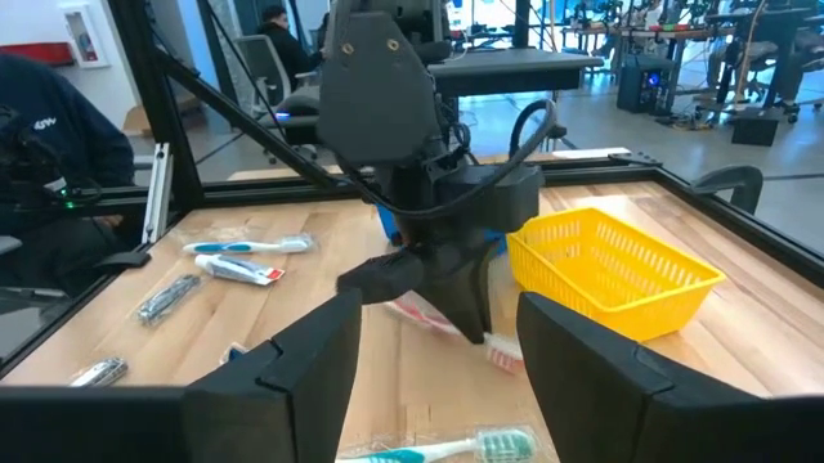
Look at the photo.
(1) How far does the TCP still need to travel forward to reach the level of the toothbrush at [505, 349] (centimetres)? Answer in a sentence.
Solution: The forward distance from the fingertips along the gripper's pointing direction to the toothbrush at [505, 349] is 18.6 centimetres.
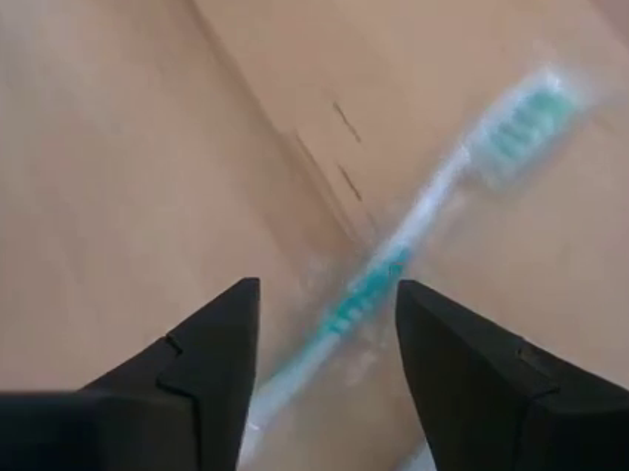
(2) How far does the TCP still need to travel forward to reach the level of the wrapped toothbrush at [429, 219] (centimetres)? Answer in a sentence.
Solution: The forward distance from the fingertips along the gripper's pointing direction to the wrapped toothbrush at [429, 219] is 4.1 centimetres.
